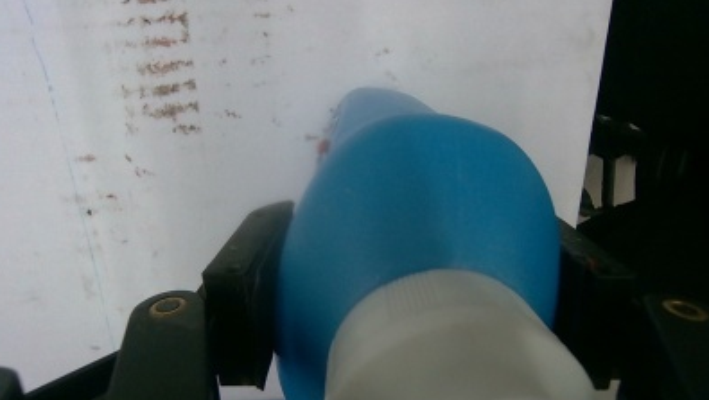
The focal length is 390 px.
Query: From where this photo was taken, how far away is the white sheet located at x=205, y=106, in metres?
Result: Approximately 0.189 m
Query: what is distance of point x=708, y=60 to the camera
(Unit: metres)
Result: Approximately 0.325 m
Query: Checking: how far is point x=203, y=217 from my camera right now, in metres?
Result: Approximately 0.205 m
